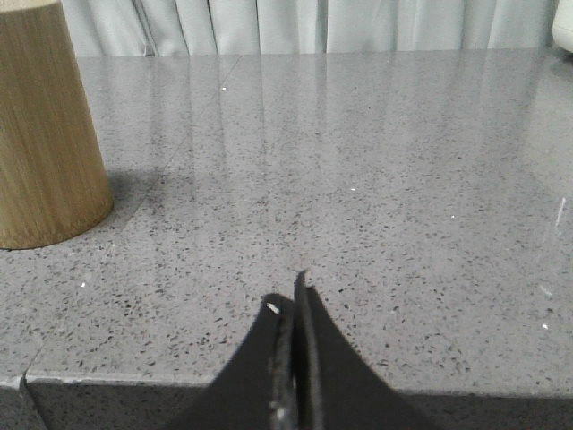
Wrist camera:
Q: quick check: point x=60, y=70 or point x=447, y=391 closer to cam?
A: Point x=447, y=391 is closer.
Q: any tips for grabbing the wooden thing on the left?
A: grip it gently around its sides
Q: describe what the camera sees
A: A speckled gray stone-like surface with a round tan wooden object at the left, part of a white object at the top right, and dark gripper tips at the bottom.
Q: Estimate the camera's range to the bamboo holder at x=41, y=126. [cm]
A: Roughly 24.0 cm from the viewpoint.
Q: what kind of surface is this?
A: speckled gray stone-like countertop
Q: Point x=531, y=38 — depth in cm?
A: It's 69.7 cm away.
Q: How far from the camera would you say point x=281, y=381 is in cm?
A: Somewhere near 7.7 cm.
